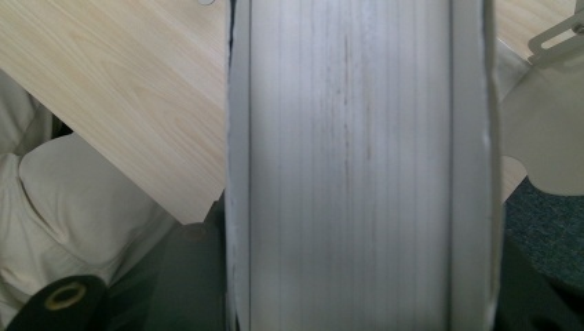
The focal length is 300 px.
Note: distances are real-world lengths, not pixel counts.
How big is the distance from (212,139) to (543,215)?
1075 millimetres

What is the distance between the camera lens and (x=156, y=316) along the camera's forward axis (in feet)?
0.170

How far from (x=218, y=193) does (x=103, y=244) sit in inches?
7.95

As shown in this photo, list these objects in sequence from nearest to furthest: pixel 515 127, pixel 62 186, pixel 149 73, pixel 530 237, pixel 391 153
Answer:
pixel 391 153, pixel 515 127, pixel 149 73, pixel 62 186, pixel 530 237

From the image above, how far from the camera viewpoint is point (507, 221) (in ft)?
3.023

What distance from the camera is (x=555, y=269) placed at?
91.2 cm

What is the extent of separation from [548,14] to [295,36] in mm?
328

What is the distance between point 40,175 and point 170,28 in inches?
10.50

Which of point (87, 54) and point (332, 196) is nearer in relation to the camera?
point (332, 196)

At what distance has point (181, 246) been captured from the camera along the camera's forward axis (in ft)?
0.232

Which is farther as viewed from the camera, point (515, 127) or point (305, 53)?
point (515, 127)

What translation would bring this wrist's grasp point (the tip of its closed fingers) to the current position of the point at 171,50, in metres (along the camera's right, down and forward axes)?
(-0.125, -0.117, 0.176)

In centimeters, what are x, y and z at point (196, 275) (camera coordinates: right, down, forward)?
(-2.0, 2.3, 6.2)

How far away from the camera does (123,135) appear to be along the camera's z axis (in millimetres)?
290

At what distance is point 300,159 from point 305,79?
0.056 feet

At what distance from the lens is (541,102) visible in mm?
258

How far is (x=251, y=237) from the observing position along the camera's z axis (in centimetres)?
6.5

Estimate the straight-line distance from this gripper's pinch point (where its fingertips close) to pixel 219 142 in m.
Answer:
0.191

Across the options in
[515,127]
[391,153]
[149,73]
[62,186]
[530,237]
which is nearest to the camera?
[391,153]

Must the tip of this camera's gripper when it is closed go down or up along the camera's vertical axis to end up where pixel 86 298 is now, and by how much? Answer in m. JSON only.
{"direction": "down", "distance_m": 0.019}

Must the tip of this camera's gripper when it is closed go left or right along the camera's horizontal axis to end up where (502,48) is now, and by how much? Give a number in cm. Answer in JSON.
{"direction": "right", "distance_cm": 18.4}

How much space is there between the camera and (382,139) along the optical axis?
0.063 meters

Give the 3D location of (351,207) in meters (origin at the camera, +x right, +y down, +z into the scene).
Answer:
(0.013, 0.009, 0.064)

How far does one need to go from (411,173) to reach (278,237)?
3.1 cm

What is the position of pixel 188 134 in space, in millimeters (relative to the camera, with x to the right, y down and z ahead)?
(-99, -29, 286)

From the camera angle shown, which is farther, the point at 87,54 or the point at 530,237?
the point at 530,237

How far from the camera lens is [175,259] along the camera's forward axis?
6.6 cm
